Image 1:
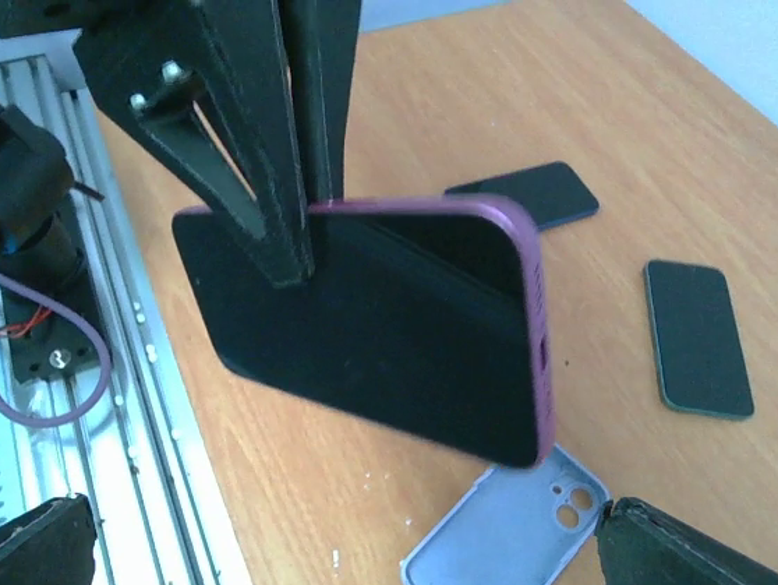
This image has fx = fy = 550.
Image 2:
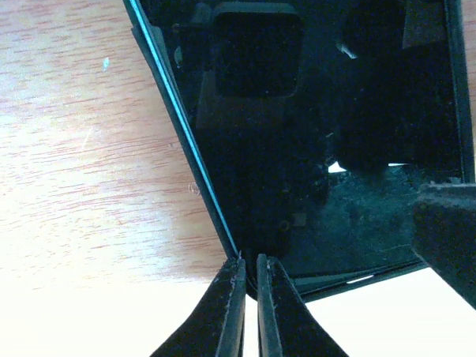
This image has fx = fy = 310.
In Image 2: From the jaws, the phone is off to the right as seen in the photo.
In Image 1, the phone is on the right.
